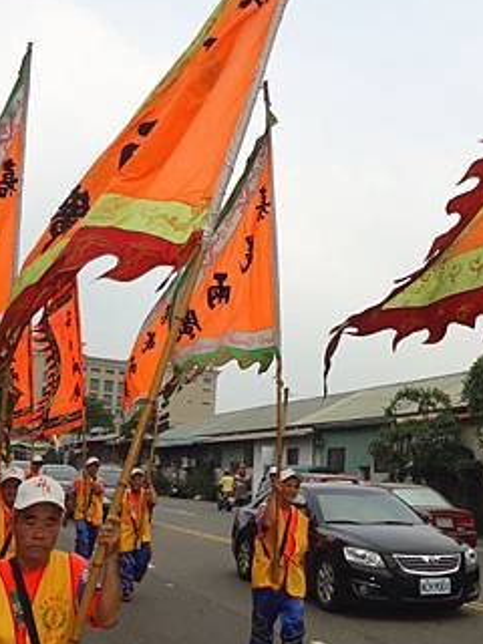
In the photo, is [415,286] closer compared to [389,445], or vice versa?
[415,286]

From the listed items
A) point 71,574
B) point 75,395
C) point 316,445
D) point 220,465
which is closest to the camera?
point 71,574

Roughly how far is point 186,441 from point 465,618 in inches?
1673

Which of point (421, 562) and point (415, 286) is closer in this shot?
point (415, 286)

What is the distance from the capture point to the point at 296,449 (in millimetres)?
41729

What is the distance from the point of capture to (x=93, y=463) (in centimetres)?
1279

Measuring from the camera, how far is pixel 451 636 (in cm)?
945

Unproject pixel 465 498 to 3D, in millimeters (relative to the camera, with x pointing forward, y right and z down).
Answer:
(29930, 7587, 5945)

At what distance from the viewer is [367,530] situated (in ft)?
36.0

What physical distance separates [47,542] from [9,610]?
28cm

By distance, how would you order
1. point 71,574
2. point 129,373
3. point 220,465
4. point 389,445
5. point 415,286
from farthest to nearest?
1. point 220,465
2. point 389,445
3. point 129,373
4. point 415,286
5. point 71,574

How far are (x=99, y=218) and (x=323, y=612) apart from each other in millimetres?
7459

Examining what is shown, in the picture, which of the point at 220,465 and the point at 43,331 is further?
the point at 220,465

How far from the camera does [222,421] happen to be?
5736 centimetres

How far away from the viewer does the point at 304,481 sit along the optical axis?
14.0m

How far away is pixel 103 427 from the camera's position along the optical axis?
75.1m

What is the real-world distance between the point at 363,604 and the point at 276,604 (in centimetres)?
368

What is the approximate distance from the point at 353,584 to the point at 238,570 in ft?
14.3

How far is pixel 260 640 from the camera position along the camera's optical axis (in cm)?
752

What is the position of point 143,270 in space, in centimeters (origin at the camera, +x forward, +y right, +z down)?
(464, -50, -27)

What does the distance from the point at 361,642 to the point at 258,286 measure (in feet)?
13.4

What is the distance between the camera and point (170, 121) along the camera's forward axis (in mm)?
5036

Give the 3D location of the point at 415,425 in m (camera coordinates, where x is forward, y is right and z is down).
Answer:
(29.67, 5.83, 3.46)
